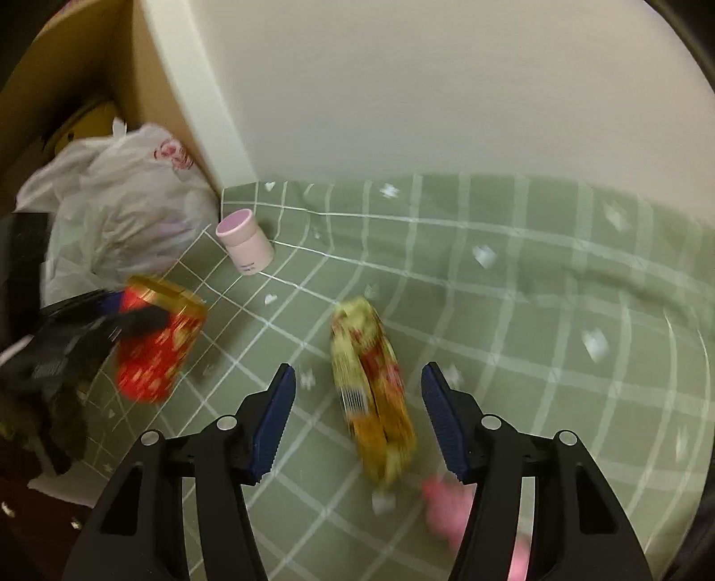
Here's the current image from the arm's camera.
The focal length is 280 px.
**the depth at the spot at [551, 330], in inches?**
6.0 inches from the camera.

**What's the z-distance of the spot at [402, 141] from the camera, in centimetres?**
It's roughly 19.4 centimetres from the lens.

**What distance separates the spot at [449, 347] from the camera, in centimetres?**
That's 20.4 centimetres.

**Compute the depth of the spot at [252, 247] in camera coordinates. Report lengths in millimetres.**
306 millimetres or so.

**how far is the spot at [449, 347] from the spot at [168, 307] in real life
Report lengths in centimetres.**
Approximately 20.7 centimetres.

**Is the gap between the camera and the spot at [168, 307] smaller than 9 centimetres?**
No.

